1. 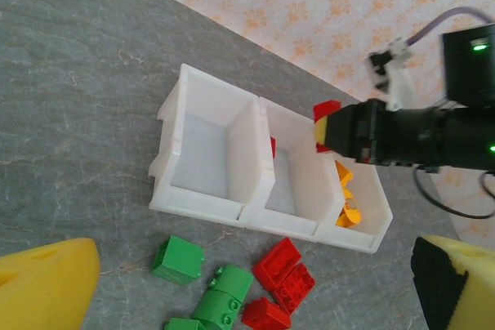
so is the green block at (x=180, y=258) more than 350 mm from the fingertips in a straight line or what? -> No.
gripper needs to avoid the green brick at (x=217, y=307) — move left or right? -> right
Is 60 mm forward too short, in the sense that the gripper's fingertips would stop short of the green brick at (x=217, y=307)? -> Yes.
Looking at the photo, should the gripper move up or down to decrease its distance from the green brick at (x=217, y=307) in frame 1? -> down
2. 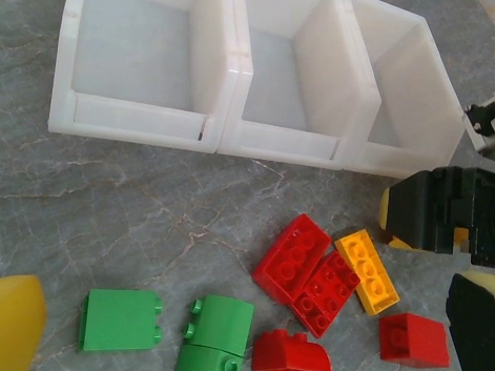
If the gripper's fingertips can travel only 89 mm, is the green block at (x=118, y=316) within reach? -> No.
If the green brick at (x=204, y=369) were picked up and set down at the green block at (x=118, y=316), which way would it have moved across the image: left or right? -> left
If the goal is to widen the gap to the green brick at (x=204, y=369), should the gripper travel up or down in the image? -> up
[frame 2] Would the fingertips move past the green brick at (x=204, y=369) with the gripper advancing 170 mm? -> Yes.
